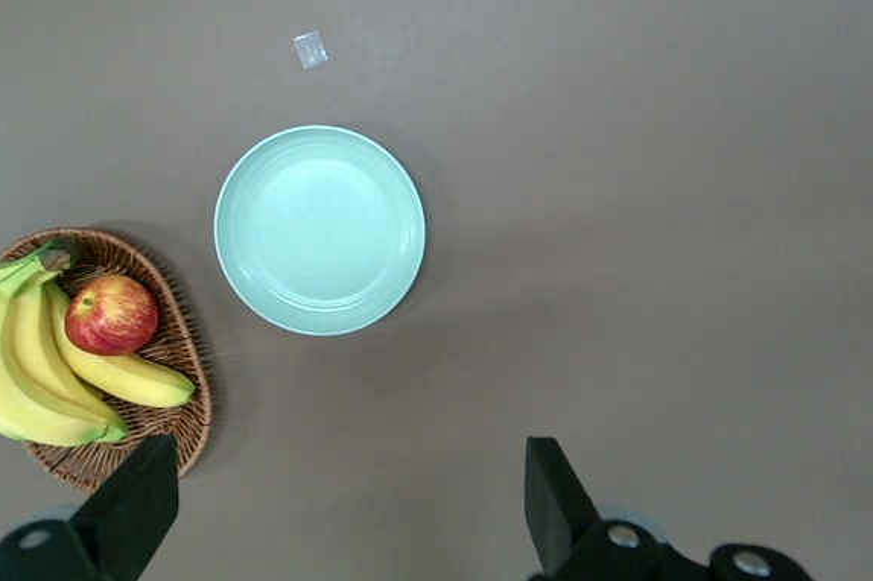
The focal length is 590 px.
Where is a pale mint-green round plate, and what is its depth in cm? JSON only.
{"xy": [320, 227], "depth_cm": 56.9}
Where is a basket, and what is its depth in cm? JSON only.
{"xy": [84, 466], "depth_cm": 60.6}
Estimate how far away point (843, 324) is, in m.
0.563
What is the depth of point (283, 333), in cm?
59.3
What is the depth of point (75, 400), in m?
0.541
